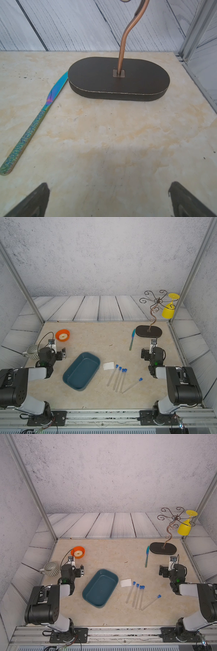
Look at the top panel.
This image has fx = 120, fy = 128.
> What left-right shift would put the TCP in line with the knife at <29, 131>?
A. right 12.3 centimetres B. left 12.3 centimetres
B. left 12.3 centimetres
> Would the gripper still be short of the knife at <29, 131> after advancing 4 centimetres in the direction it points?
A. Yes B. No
A. Yes
